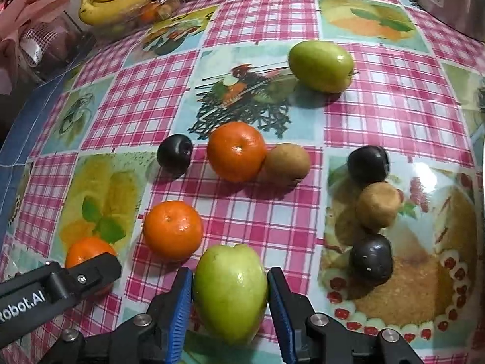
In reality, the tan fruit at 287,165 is 1 in wide.
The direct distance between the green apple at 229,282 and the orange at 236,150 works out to 3 in.
